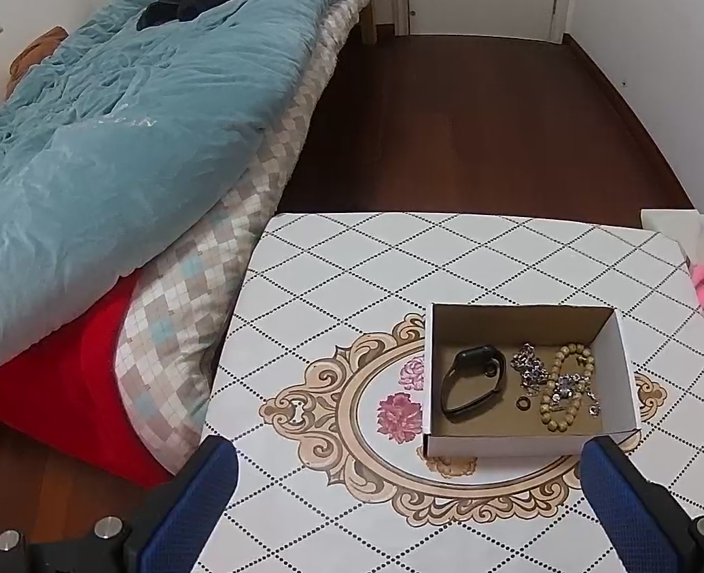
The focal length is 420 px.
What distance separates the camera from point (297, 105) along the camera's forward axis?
74.5cm

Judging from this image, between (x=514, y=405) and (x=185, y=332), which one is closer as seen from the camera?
(x=514, y=405)

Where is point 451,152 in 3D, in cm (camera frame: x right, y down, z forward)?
(31.5, -44.3, 129.0)

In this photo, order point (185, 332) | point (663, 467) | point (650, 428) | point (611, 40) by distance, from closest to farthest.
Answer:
point (663, 467) → point (650, 428) → point (185, 332) → point (611, 40)

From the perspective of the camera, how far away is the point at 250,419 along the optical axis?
384 mm

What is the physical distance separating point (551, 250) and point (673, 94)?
1092 millimetres

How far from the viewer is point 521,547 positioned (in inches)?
10.94

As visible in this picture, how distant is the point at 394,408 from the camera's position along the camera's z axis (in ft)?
1.22

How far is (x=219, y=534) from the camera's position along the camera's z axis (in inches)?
12.59

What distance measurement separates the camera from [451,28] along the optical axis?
189.5 cm

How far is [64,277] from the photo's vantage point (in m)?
0.37

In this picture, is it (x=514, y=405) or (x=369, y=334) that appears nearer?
(x=514, y=405)

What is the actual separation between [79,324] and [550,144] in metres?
1.43

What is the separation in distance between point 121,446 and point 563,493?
0.50m

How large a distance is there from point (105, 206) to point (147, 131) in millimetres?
116

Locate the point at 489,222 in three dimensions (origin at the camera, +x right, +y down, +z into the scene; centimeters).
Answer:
(16.8, -8.1, 49.1)

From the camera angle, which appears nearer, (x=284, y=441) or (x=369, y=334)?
(x=284, y=441)

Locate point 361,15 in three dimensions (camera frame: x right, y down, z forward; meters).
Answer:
(0.001, -1.366, 1.793)

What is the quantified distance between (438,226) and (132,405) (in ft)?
1.36

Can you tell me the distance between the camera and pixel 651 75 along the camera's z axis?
1.06 meters

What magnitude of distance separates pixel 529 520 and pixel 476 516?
0.05 m

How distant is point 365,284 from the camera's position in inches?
18.14

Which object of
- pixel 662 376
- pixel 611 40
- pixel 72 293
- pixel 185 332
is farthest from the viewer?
pixel 611 40
